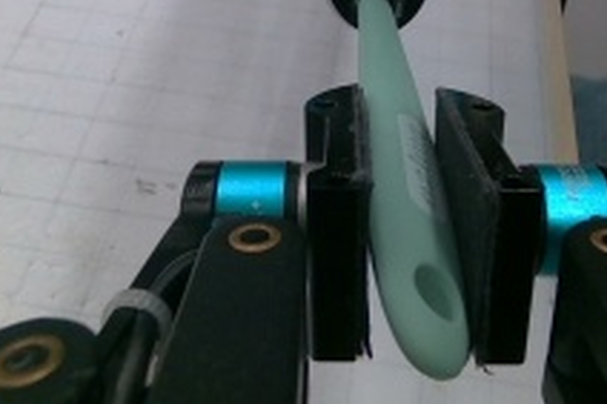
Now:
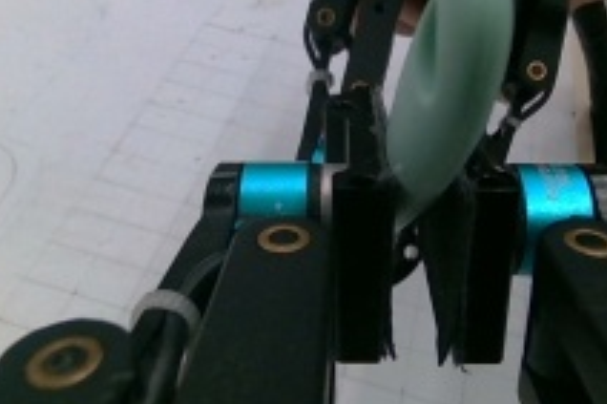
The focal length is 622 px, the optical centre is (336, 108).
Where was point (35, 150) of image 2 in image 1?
out of view
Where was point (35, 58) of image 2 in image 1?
out of view
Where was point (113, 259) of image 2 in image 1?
[36, 151]
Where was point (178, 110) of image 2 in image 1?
out of view
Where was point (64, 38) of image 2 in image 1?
out of view
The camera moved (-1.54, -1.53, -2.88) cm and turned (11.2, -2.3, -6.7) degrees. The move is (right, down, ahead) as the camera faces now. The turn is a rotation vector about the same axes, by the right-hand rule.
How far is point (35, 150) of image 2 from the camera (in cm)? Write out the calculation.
Same point in image 1: out of view, so can't triangulate
Estimated depth ≈ 31.5 cm
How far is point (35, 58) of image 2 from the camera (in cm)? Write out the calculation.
Same point in image 1: out of view, so can't triangulate
Estimated depth ≈ 36.3 cm
